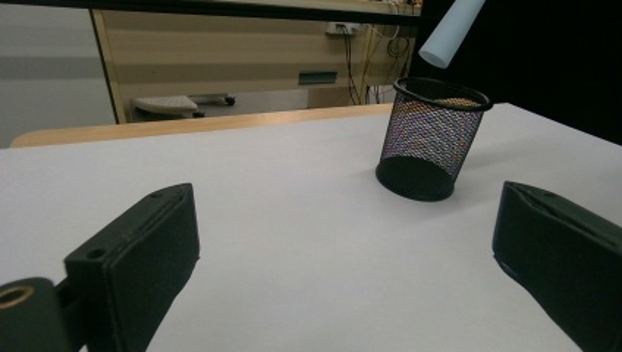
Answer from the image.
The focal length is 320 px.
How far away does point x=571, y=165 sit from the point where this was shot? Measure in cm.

42 centimetres

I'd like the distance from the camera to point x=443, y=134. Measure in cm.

28 centimetres

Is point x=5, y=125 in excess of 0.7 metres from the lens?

yes

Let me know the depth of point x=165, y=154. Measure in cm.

34 centimetres

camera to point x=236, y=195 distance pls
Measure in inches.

11 inches

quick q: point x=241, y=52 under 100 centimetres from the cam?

no

